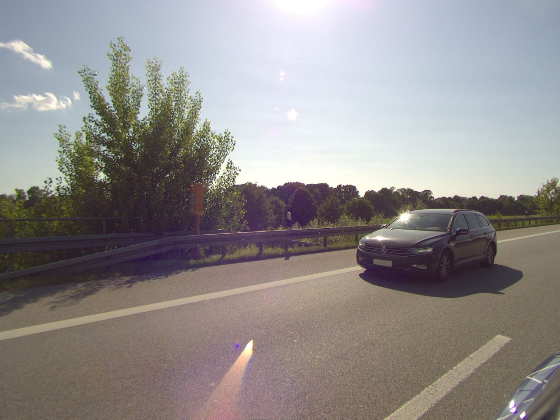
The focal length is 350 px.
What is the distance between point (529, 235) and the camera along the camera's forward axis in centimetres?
1929

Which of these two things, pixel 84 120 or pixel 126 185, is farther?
pixel 84 120

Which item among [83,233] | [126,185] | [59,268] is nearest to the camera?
[59,268]

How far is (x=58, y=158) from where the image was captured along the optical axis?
1071cm

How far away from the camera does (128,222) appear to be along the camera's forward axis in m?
9.23

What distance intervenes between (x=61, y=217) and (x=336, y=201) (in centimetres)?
6187

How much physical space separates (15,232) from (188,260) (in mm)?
4763

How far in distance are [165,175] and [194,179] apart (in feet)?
3.68

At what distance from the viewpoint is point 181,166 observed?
1169cm

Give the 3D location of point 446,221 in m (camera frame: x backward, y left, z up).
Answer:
(-10.11, -4.66, -0.30)

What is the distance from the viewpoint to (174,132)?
1186cm

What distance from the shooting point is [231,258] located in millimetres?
9151

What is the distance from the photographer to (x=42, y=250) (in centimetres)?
770

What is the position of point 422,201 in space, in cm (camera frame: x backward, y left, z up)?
(-3046, -1210, 72)

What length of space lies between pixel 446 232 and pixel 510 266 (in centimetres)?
284

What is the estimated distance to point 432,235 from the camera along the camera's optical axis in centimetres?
739

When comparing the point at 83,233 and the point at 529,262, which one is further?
the point at 529,262

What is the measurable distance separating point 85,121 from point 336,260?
8.72 metres

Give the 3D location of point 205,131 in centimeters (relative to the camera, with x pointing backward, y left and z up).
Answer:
(-1143, 249, 254)

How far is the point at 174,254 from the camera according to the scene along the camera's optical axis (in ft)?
33.2

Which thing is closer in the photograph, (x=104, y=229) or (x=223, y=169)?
(x=104, y=229)

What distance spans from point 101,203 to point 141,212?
120cm

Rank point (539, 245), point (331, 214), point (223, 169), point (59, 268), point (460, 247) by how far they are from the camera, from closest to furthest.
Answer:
point (59, 268) → point (460, 247) → point (223, 169) → point (539, 245) → point (331, 214)
